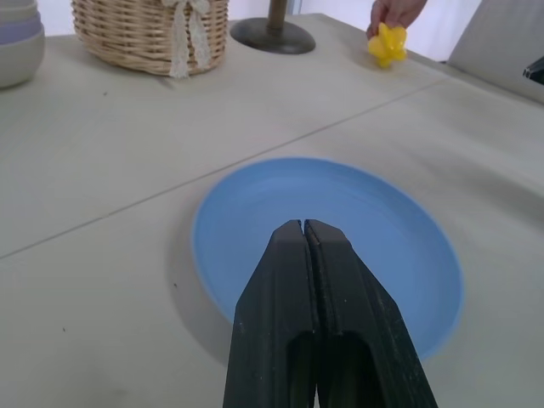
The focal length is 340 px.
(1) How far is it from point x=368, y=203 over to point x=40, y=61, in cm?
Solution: 37.7 cm
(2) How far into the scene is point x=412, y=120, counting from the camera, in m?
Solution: 0.465 m
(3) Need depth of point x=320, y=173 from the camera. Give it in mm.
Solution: 313 mm
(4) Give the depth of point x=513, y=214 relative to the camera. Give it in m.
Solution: 0.340 m
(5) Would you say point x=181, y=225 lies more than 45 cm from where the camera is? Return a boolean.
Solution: false
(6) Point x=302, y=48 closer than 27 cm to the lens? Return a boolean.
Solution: false
